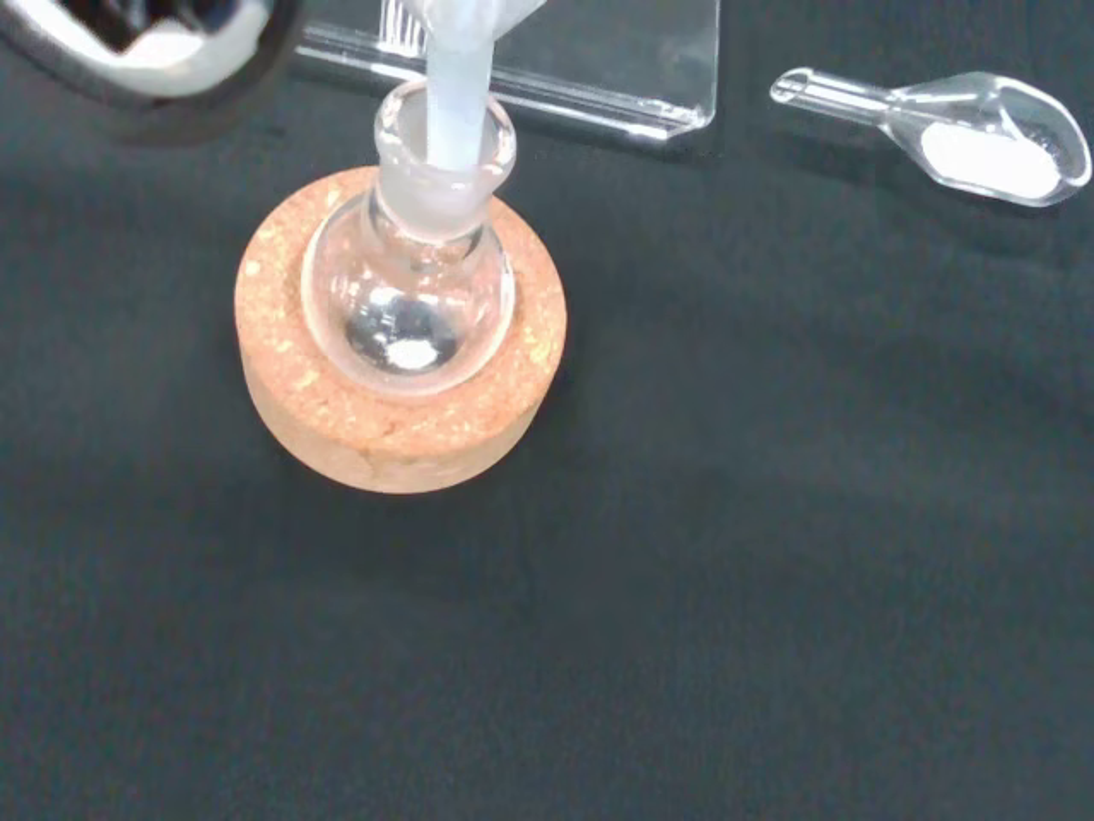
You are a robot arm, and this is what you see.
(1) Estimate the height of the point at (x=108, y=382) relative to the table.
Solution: roughly 0 millimeters
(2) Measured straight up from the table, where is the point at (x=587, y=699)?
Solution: roughly 0 millimeters
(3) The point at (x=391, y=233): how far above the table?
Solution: roughly 66 millimeters
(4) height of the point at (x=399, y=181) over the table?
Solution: roughly 82 millimeters
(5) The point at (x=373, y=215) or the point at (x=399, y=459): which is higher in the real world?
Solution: the point at (x=373, y=215)
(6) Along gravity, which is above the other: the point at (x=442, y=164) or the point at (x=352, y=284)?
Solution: the point at (x=442, y=164)
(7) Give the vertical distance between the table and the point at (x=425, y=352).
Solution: roughly 31 millimeters
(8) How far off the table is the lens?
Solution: roughly 250 millimeters
